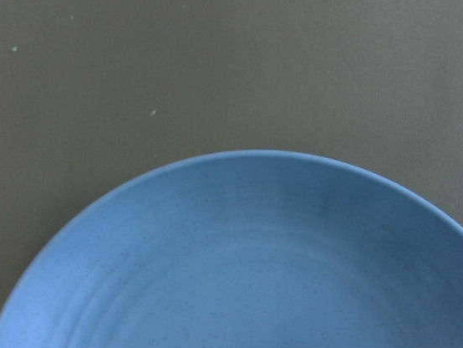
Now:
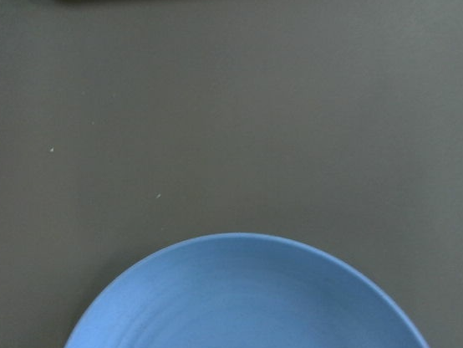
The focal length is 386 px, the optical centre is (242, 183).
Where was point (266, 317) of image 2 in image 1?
[294, 276]
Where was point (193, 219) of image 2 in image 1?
[199, 143]
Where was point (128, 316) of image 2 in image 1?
[102, 266]
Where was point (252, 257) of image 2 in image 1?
[283, 188]
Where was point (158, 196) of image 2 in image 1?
[152, 111]
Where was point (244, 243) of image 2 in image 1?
[274, 166]
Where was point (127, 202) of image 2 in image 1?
[110, 117]
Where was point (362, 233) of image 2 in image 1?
[430, 169]
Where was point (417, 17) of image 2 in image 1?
out of view
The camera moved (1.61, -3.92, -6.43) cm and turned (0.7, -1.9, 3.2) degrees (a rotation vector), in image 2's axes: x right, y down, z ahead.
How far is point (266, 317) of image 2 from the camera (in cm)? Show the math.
In image 1: (294, 276)
Lens distortion: small
With the camera's turn undone = (294, 276) rotated by (-0.7, 1.9, -3.2) degrees = (313, 278)
Parallax in x = 313 - 266 = 47 px
Pixels from centre = 313 - 242 = 71 px
Depth = (focal length * move right - pixels from centre * move ahead) / parallax = (386 * 1.61 - 71 * (-6.43)) / 47 = (621.46 - (-456.53)) / 47 = 1077.99 / 47 = 22.9 cm
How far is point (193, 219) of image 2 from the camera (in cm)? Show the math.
In image 1: (199, 143)
Lens distortion: small
With the camera's turn undone = (199, 143) rotated by (-0.7, 1.9, -3.2) degrees = (210, 150)
Parallax in y = 150 - 219 = -69 px
Pixels from centre = 150 - 183 = -33 px
Depth = (focal length * move down - pixels from centre * move ahead) / parallax = (386 * (-3.92) - (-33) * (-6.43)) / (-69) = (-1513.12 - 212.19) / (-69) = -1725.31 / (-69) = 25.0 cm
